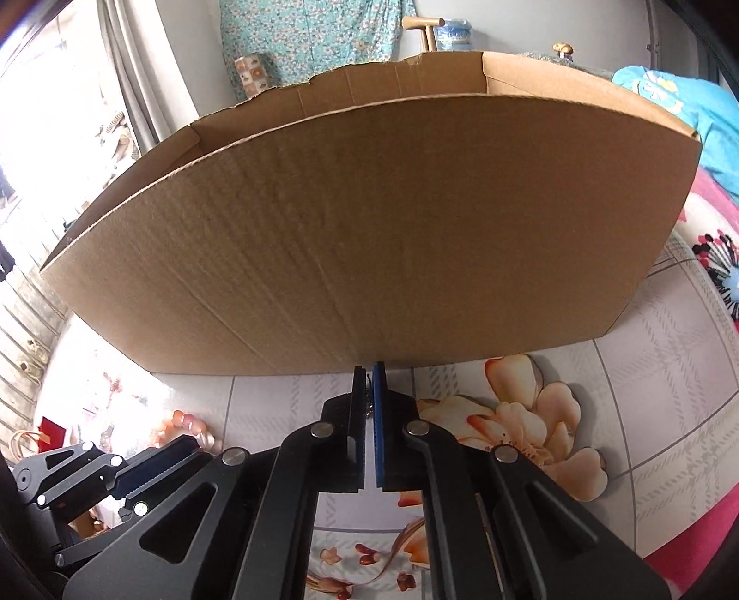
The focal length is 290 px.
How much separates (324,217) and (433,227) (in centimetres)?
2.8

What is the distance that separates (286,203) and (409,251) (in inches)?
1.39

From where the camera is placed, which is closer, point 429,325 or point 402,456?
point 402,456

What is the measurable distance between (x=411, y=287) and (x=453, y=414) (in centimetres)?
6.6

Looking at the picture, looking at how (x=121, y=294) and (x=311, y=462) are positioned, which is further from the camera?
(x=121, y=294)

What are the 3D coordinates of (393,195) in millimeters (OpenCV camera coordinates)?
(6, -26, 63)

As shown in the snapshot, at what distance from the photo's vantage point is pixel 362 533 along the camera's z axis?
9.5 cm

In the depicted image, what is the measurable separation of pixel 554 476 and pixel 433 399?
0.073 meters

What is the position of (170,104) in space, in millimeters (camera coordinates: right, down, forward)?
(-1182, -1217, 1071)

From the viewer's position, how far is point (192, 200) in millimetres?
62

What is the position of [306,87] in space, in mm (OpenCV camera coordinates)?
(-54, -199, 199)

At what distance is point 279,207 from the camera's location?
0.065m

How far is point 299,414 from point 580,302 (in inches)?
5.64

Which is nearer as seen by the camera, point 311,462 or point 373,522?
point 311,462

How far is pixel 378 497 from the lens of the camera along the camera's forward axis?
0.105 meters

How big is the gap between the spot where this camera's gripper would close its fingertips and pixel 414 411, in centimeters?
4.1

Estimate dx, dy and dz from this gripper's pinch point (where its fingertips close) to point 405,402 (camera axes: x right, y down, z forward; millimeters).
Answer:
(13, -3, -34)

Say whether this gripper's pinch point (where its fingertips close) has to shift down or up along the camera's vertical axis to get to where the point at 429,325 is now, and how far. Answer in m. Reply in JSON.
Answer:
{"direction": "up", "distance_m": 0.029}

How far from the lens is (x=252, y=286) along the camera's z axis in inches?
3.51

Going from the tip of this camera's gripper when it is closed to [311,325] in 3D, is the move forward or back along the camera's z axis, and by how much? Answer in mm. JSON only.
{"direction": "back", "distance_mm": 23}

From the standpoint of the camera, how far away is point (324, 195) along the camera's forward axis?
0.206 feet

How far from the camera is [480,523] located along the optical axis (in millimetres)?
43

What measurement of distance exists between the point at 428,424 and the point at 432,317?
39 millimetres

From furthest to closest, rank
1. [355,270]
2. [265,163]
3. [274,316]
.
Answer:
[274,316] > [355,270] > [265,163]

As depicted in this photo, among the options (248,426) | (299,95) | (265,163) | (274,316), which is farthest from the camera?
(299,95)

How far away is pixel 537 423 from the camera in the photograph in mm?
108

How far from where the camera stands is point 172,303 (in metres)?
0.100
